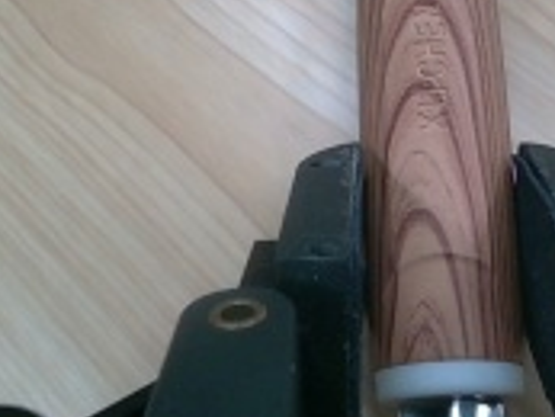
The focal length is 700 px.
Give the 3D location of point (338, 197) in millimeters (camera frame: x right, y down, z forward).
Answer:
(8, -1, 84)

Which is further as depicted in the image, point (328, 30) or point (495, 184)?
point (328, 30)

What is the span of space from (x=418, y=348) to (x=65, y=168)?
0.078 meters

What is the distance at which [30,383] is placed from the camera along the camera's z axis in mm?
122

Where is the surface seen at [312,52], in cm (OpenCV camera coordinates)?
(0.7, -2.9, 12.8)

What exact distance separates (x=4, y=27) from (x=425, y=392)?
11.2cm

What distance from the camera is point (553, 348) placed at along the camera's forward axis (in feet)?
0.252

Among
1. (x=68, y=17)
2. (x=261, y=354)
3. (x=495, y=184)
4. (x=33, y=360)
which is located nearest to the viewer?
(x=261, y=354)

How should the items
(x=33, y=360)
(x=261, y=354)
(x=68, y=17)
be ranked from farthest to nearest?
(x=68, y=17) > (x=33, y=360) > (x=261, y=354)

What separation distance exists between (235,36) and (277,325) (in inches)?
3.06

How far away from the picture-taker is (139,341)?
119 mm

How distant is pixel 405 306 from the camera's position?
0.086 m

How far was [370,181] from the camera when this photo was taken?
0.308 feet

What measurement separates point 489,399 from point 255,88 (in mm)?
72

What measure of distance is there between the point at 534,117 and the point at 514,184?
0.028m

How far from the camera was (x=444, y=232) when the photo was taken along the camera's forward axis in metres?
0.086

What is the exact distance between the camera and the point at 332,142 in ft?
0.400

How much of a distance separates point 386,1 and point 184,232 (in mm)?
52

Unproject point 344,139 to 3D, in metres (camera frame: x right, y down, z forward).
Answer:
(0.012, -0.012, 0.121)

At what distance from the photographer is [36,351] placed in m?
0.124

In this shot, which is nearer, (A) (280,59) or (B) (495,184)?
(B) (495,184)

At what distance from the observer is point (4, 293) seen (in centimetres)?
12.9
